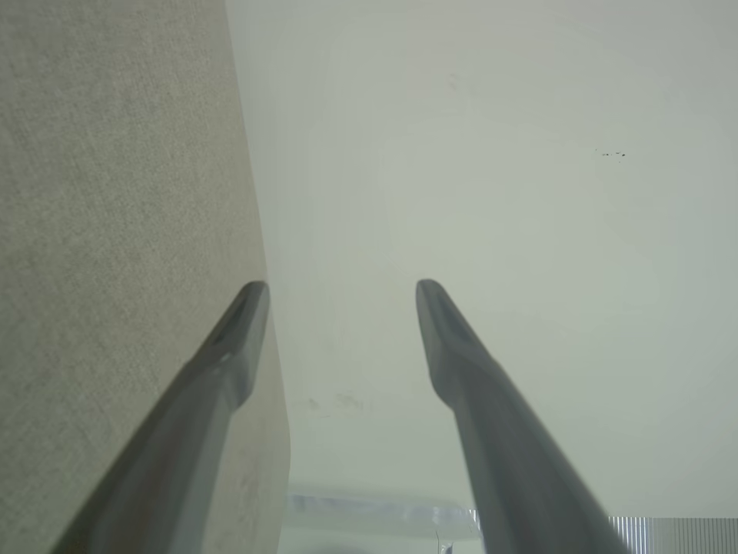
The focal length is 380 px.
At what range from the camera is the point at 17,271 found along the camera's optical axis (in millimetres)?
127

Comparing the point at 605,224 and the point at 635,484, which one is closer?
the point at 605,224

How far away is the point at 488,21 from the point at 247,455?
0.596m

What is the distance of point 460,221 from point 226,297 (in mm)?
453

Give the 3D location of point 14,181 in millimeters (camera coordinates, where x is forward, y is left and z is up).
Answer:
(123, 126, 34)

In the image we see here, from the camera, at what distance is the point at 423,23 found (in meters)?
0.480

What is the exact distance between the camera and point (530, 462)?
0.199 ft

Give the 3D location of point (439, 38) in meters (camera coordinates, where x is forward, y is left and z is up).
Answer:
(0.490, -0.094, 0.319)

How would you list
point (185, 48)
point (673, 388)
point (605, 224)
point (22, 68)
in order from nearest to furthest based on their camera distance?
point (22, 68), point (185, 48), point (605, 224), point (673, 388)

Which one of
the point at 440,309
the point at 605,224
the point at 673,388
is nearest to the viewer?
the point at 440,309

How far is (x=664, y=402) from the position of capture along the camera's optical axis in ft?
2.971

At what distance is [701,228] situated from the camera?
2.112ft

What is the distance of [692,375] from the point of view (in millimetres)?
850

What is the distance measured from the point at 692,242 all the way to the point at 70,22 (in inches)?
34.11

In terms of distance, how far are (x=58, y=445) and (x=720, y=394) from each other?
122.3cm

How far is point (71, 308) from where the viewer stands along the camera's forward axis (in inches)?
5.95

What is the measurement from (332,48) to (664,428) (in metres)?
1.133

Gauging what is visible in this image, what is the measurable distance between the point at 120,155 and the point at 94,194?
26mm

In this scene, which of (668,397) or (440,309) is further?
(668,397)

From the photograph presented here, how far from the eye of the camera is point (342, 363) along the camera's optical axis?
859 millimetres

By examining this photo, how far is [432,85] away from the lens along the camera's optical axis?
524mm

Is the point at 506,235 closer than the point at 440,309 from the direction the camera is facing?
No

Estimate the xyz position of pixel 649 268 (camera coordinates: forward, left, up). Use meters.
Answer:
(0.694, -0.515, 0.016)
